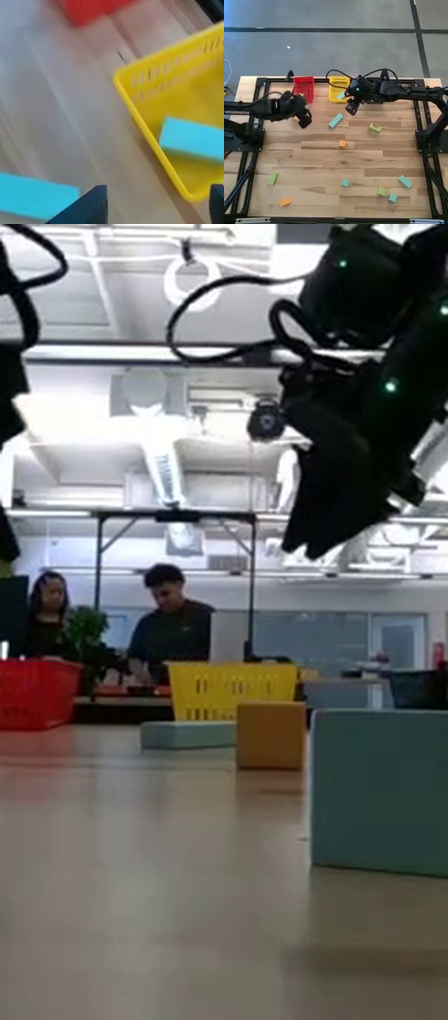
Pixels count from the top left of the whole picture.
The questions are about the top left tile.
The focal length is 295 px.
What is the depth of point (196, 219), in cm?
24.7
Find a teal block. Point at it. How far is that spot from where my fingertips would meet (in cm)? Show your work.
Where the fingertips would meet: at (163, 197), depth ≈ 10.9 cm
Teal block: at (194, 140), depth ≈ 24.9 cm
Ahead = object depth − fingertip depth = 24.9 − 10.9 = 14.0 cm
Right of the fingertips ≈ 4.0 cm
Down from the fingertips ≈ -2.5 cm
Distance = √(ahead² + right² + down²) = √(14.0² + 4.0² + (-2.5)²) = 14.8 cm
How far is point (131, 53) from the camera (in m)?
0.297
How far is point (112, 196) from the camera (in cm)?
24.9
